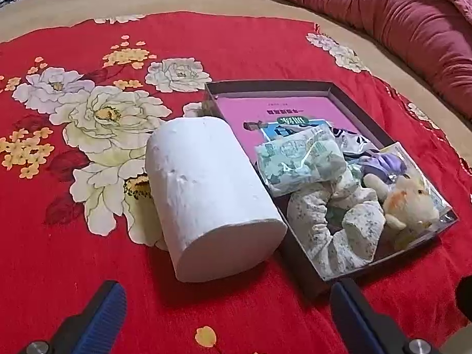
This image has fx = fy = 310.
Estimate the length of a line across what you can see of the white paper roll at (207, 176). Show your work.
True size ≈ 14.2 cm
Opposite edges: (189, 118), (237, 272)
Size in the image = √((237 − 189)² + (272 − 118)²) = 161 px
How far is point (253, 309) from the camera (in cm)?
24.9
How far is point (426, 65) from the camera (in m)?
0.672
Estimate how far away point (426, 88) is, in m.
0.676
